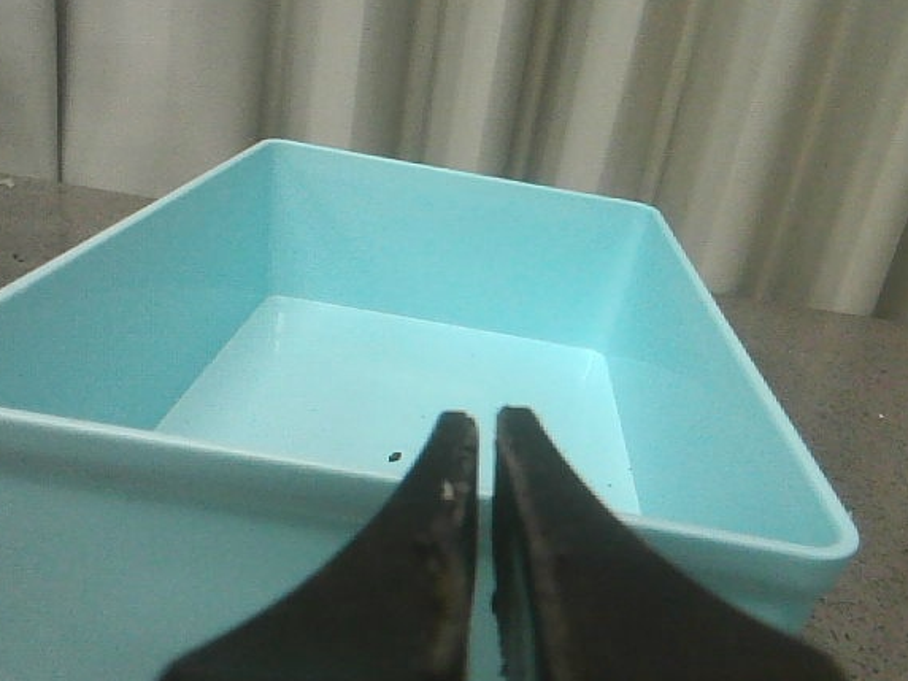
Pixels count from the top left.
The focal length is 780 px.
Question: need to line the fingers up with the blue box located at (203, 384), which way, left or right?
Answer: left

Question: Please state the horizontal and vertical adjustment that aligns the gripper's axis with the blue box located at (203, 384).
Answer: 0.134 m to the left, then 0.111 m down

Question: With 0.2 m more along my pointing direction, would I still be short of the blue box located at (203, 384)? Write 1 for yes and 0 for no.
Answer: 1

